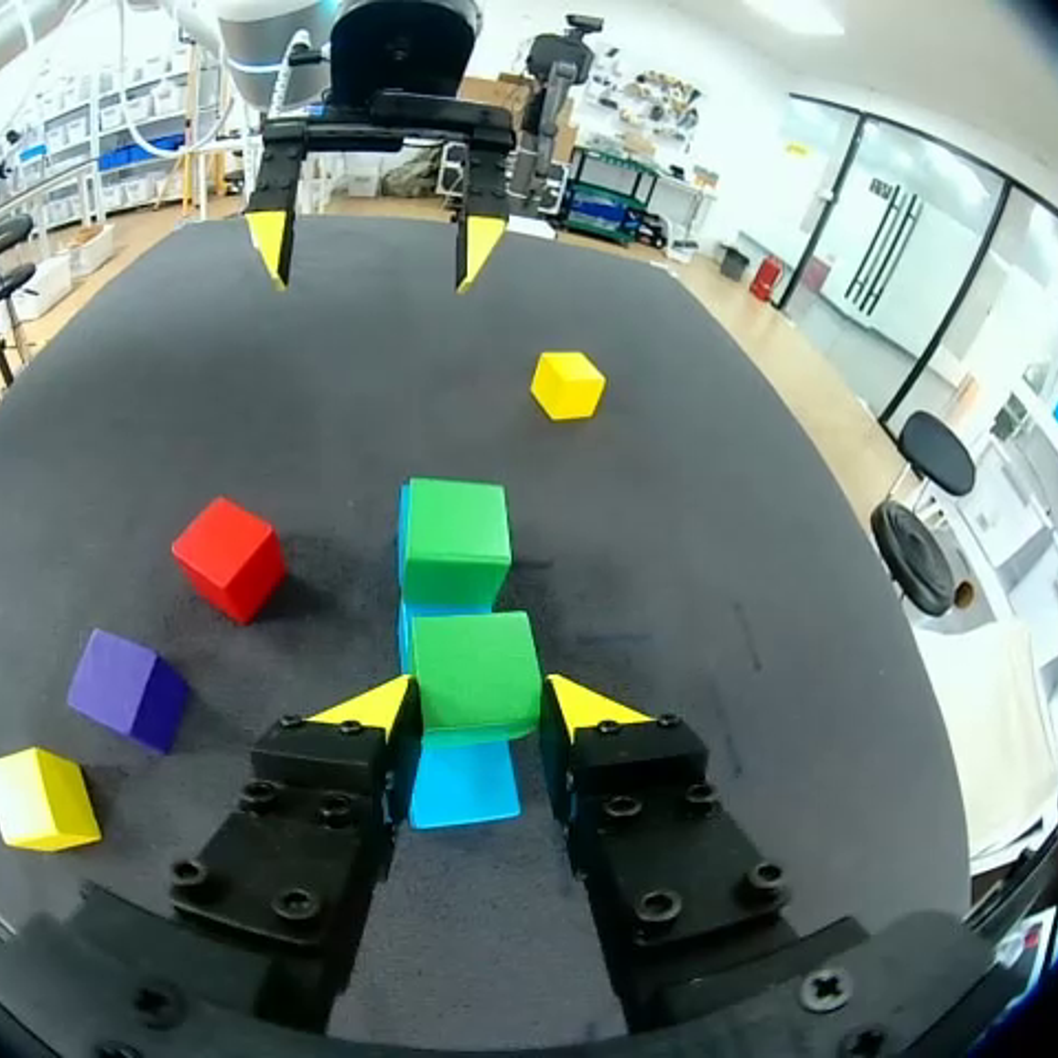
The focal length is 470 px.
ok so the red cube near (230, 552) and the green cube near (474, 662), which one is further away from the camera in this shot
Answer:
The red cube.
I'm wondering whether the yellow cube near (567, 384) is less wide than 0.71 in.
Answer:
No.
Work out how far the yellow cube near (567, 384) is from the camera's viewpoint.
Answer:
10.1 in.
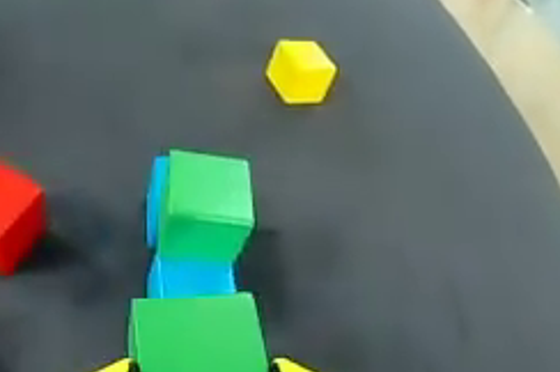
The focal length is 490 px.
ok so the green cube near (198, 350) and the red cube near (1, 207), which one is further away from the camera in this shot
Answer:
The red cube.
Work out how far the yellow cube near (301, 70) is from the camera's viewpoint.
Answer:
11.5 in.
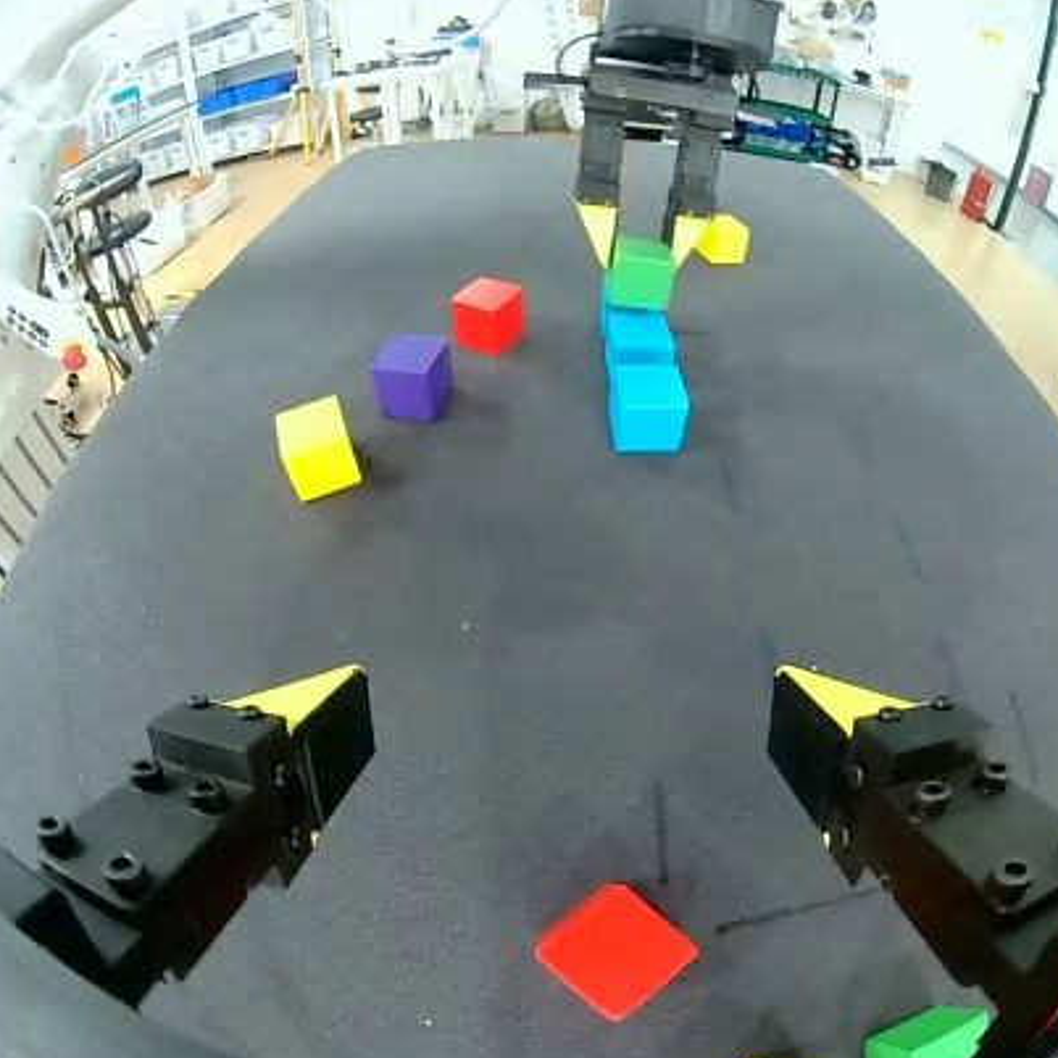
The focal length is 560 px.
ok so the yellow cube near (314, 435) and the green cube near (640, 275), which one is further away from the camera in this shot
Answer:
The green cube.
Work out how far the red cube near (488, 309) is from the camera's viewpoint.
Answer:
11.1 in.
